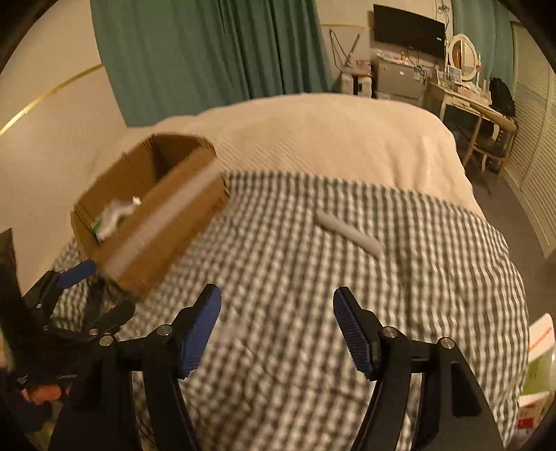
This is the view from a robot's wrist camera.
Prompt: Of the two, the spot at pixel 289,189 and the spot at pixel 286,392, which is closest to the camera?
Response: The closer one is the spot at pixel 286,392.

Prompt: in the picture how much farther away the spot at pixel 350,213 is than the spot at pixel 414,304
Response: I'd say 10.0 centimetres.

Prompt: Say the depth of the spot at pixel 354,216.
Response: Its depth is about 33.5 centimetres.

